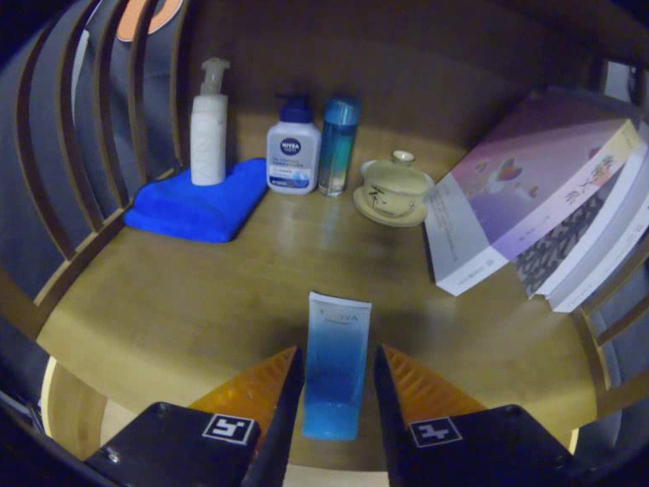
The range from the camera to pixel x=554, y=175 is 14.0 centimeters.
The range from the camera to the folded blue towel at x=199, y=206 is 26.5 centimeters.
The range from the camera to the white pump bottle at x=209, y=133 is 27.9 centimeters.
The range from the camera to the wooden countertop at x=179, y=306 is 19.4 centimeters.
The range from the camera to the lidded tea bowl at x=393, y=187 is 26.1 centimeters.
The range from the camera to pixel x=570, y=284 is 19.0 centimeters.
